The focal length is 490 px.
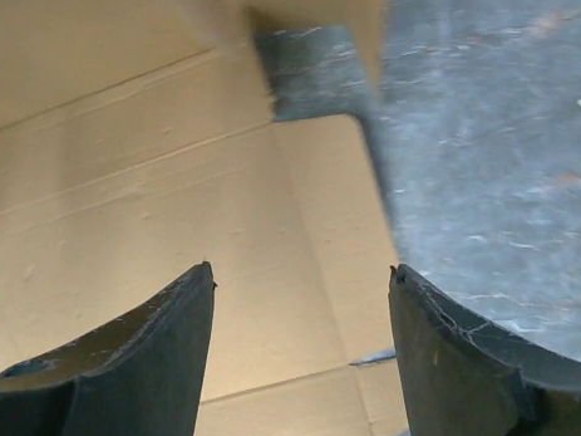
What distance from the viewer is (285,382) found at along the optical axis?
1.189ft

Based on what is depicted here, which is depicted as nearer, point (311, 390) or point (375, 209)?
point (375, 209)

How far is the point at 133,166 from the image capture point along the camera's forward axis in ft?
1.157

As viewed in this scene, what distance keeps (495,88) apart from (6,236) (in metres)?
0.366

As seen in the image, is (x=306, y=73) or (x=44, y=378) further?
(x=306, y=73)

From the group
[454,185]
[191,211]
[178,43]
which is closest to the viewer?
[178,43]

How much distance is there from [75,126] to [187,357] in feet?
0.950

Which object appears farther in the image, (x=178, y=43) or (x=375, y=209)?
(x=375, y=209)

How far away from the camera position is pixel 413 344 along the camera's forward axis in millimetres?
115

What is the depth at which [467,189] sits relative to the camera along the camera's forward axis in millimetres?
324

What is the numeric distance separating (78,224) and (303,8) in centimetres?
22.2

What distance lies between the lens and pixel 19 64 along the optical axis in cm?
26.7

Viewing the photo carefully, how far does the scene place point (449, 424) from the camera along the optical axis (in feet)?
0.288

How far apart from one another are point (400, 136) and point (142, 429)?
276 millimetres

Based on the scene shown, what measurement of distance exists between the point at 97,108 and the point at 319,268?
19.4 centimetres

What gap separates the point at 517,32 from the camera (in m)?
0.305

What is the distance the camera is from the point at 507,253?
1.069ft

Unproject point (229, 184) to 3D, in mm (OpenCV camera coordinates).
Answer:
(-43, -24, 345)

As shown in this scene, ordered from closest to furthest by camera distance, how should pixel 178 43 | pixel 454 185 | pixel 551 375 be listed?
pixel 551 375 < pixel 178 43 < pixel 454 185

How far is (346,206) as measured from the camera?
1.100 feet

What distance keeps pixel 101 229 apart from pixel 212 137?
109mm

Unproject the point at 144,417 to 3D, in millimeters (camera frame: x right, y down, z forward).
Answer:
(-25, 35, 85)

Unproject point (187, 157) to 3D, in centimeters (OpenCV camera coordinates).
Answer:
(-7.2, -4.2, 34.6)
